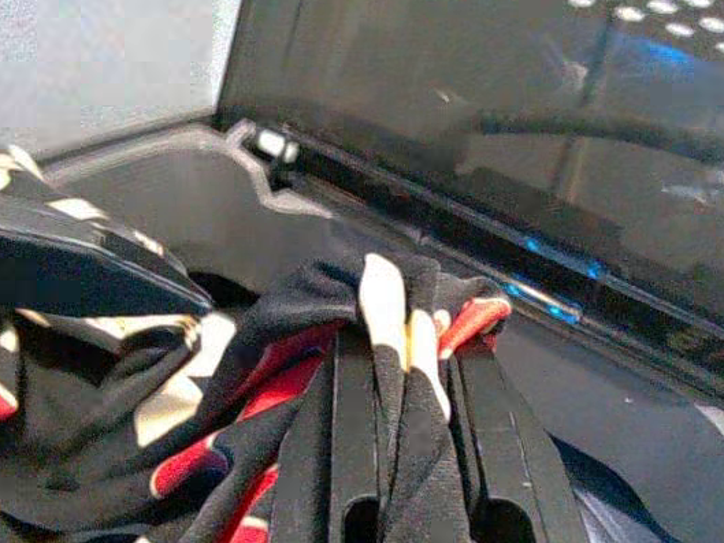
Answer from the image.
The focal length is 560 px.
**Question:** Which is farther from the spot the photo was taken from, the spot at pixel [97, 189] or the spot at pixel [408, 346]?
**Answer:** spot at pixel [97, 189]

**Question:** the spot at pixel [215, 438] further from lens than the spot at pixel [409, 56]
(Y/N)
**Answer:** N

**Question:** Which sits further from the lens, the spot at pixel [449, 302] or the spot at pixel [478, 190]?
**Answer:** spot at pixel [478, 190]

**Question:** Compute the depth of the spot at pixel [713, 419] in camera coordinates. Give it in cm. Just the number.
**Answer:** 26.9

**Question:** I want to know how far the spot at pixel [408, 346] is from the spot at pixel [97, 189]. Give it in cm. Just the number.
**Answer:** 26.1

